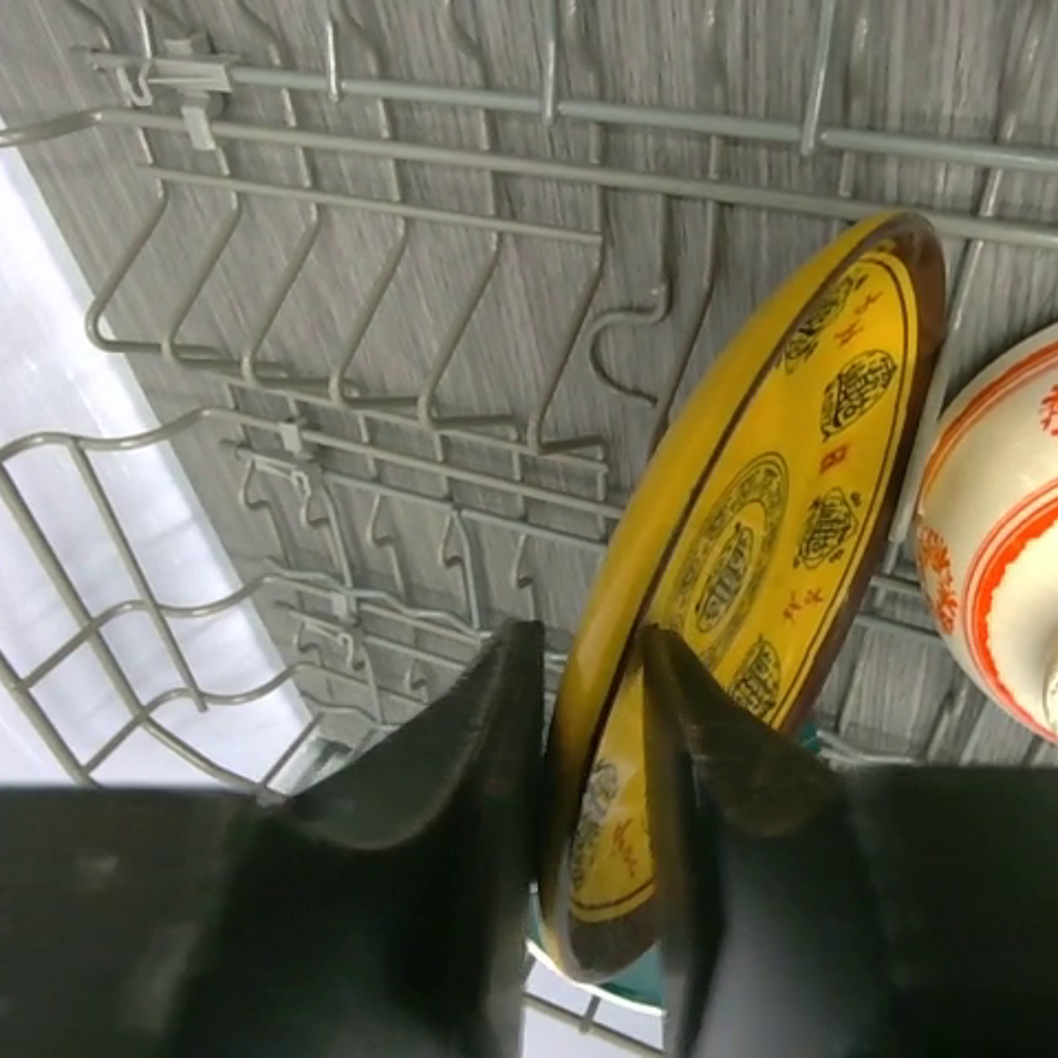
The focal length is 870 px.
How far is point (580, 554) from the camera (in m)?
0.29
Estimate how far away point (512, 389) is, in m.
0.26
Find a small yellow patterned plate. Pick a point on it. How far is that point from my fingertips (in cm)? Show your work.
Where the fingertips would meet: at (590, 639), depth ~ 14.9 cm
Small yellow patterned plate: at (752, 534), depth ~ 18.1 cm
Forward = object depth - fingertip depth = 18.1 - 14.9 = 3.2 cm
Right of the fingertips ~ 3.3 cm
Down from the fingertips ~ -1.8 cm
Straight-line distance = sqrt(forward**2 + right**2 + down**2) = sqrt(3.2**2 + 3.3**2 + (-1.8)**2) = 4.9 cm
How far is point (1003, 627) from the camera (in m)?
0.18
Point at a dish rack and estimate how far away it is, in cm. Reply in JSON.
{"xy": [415, 474], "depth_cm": 29.7}
